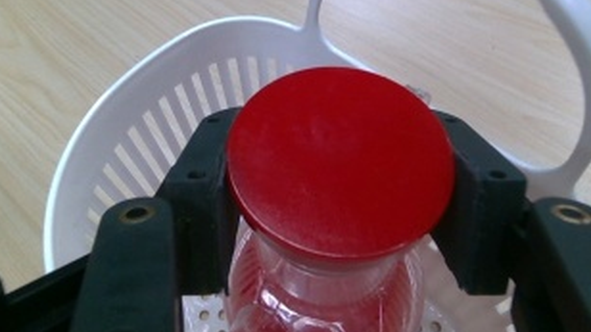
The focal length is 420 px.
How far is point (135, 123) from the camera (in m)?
0.149
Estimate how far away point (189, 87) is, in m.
0.165
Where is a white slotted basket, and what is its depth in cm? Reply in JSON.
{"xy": [204, 71], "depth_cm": 16.5}
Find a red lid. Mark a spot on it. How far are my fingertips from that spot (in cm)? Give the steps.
Where the fingertips would meet: pixel (325, 139), depth: about 11.2 cm
Red lid: pixel (340, 150), depth: about 7.1 cm
Forward = object depth - fingertip depth = 7.1 - 11.2 = -4.1 cm
Right of the fingertips: about -0.1 cm
Down from the fingertips: about 0.0 cm
Distance = sqrt(forward^2 + right^2 + down^2) = sqrt((-4.1)^2 + (-0.1)^2 + 0.0^2) = 4.1 cm
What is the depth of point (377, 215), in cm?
6.4
